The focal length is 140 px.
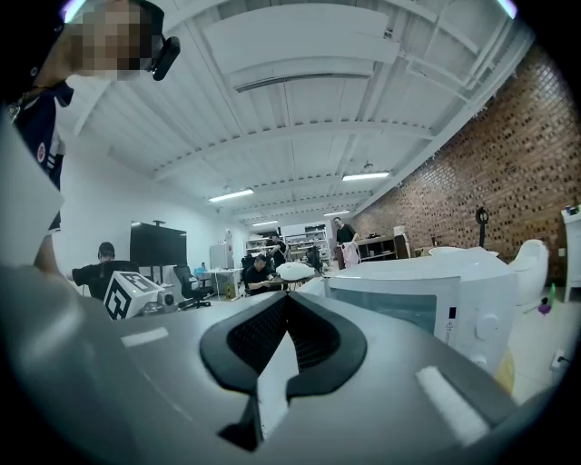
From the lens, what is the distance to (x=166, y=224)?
2482mm

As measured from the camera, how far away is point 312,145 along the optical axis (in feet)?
7.89

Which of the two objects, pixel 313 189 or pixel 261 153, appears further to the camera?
pixel 313 189

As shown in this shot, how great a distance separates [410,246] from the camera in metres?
2.97

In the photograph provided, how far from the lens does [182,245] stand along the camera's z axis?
2546mm

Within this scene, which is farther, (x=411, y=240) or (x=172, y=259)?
(x=411, y=240)

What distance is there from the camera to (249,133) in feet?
6.34

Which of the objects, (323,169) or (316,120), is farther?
(323,169)

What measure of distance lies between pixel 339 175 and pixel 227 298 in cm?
442.8

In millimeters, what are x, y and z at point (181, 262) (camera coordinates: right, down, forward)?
(-2369, 706, 2449)

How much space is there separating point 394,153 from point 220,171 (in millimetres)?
4042

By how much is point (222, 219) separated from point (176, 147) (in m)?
2.91

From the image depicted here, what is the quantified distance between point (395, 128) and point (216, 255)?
207.93 inches

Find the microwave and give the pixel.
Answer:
(427, 305)

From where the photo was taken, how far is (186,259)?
258.0 centimetres

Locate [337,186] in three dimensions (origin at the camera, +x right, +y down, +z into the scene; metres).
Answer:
(1.355, -1.257, 3.839)

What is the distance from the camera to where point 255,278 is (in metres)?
2.25

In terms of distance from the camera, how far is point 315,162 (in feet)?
9.56
